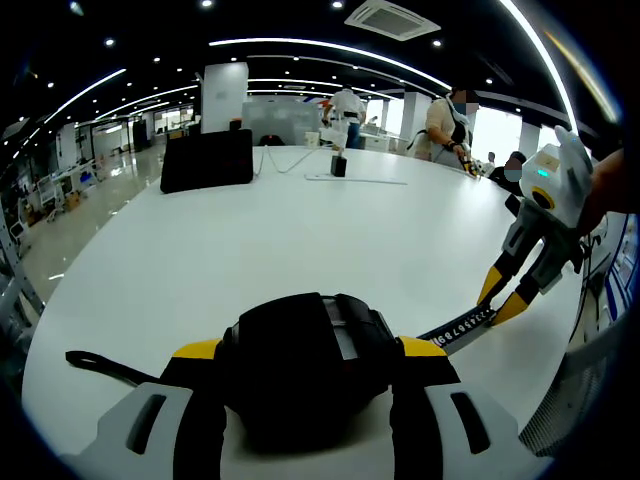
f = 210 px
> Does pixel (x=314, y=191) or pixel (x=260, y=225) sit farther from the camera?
pixel (x=314, y=191)
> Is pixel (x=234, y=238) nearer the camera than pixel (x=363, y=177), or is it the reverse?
pixel (x=234, y=238)
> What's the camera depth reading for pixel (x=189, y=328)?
15.3cm
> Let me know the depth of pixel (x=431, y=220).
39.0cm
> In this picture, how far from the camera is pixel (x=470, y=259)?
28.0cm
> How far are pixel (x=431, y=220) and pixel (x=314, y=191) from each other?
26.0cm
